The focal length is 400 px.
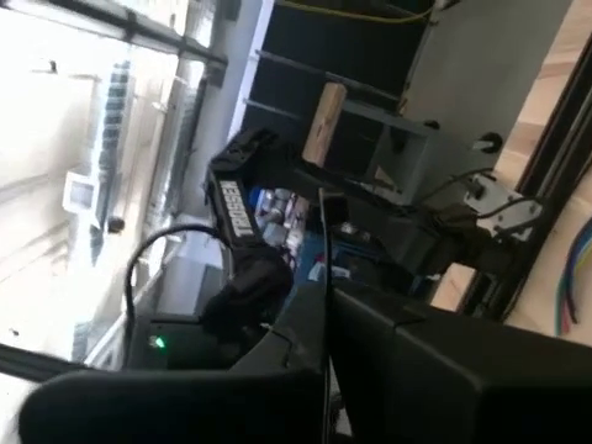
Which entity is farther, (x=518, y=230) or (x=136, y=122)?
(x=136, y=122)

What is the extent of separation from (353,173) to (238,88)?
201.7cm

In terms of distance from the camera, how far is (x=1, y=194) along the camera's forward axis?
296.0cm

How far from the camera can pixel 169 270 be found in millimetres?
4975

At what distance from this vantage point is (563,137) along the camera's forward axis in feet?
1.643

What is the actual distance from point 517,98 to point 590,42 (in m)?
1.921

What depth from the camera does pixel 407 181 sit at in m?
2.466

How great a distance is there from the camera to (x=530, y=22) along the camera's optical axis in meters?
2.244

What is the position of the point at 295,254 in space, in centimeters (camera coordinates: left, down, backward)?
(0.7, 20.6, -251.2)

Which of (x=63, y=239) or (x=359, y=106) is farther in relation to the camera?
(x=63, y=239)

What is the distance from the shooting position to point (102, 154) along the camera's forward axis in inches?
143.95

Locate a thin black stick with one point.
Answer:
[328, 264]

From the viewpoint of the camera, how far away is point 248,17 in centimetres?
425.7

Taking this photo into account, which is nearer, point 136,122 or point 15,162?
point 15,162

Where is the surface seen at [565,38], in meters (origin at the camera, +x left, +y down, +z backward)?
(-0.380, -0.258, -0.568)

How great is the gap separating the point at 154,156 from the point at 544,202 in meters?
4.560

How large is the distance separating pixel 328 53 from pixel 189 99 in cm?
168.5

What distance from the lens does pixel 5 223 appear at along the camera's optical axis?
3.094 m
